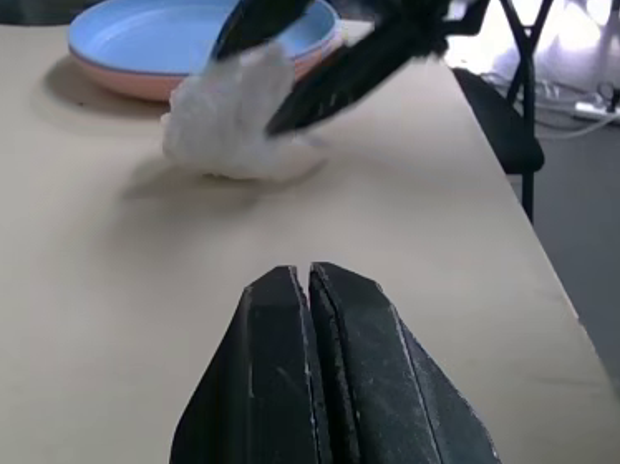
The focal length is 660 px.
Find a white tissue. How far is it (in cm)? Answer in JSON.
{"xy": [226, 105], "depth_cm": 30.5}
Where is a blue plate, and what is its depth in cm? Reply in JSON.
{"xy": [151, 30], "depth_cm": 51.3}
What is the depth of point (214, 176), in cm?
33.9
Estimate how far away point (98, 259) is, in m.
0.283
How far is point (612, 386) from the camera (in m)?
0.220
